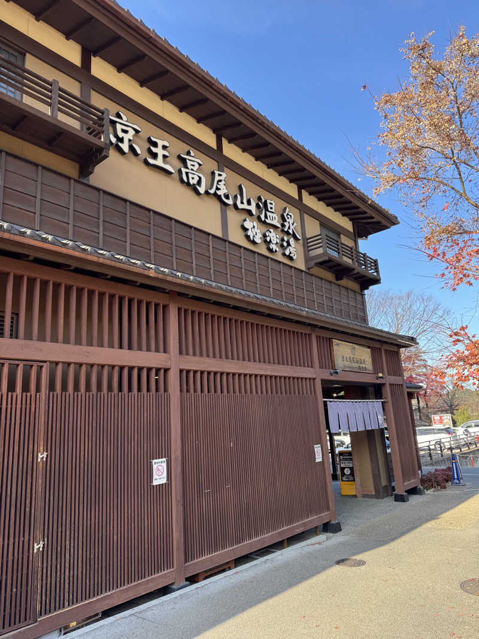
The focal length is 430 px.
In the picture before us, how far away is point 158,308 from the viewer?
7.02 metres

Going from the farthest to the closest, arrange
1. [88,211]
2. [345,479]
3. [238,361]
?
[345,479] > [238,361] > [88,211]

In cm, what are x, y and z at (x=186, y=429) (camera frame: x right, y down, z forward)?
(-87, 180, 699)

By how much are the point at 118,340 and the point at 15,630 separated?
351cm

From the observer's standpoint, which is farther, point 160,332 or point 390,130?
point 390,130

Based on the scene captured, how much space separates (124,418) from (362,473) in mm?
11180

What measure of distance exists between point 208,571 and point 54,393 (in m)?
4.09

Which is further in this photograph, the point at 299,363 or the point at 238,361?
the point at 299,363

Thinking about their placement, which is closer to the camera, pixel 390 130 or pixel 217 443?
pixel 217 443

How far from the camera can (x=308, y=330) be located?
10547 mm

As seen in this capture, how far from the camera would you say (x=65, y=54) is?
7352mm

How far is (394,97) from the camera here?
9086mm

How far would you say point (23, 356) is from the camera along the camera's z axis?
16.7 ft

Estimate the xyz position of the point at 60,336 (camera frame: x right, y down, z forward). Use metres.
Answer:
(-2.32, 0.23, 5.54)

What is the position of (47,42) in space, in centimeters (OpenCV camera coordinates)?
(-320, -461, 709)

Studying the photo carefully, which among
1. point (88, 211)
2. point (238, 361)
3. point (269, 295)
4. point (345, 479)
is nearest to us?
point (88, 211)

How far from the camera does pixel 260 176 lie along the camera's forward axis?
38.7 feet

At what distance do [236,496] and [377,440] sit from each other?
867cm

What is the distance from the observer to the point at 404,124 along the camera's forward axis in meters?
8.93

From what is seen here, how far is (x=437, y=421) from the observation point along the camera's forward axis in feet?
94.6

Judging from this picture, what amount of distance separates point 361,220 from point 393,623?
44.7ft

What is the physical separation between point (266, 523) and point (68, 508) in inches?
169

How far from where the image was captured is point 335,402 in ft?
37.2
